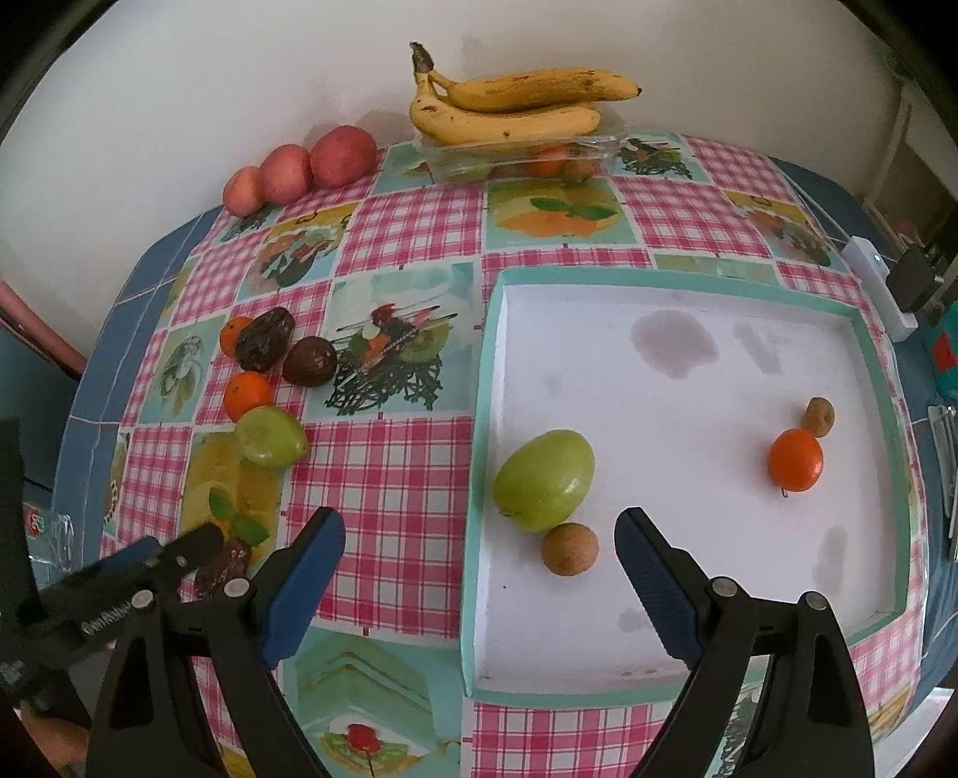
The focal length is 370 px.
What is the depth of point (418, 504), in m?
0.196
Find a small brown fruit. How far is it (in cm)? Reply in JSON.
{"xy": [570, 547], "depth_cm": 15.2}
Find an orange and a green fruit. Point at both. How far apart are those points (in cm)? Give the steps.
Orange: pixel (247, 390), depth ≈ 21.4 cm
Green fruit: pixel (543, 482), depth ≈ 15.3 cm
Difference in the image plane ≈ 18.9 cm
Depth difference = 21.4 − 15.3 = 6.1 cm
Distance = √(difference in the image plane² + depth difference²) = √(18.9² + 6.1²) = 19.9 cm
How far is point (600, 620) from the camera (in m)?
0.155
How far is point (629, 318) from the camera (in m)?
0.216
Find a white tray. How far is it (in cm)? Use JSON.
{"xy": [680, 449], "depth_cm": 18.0}
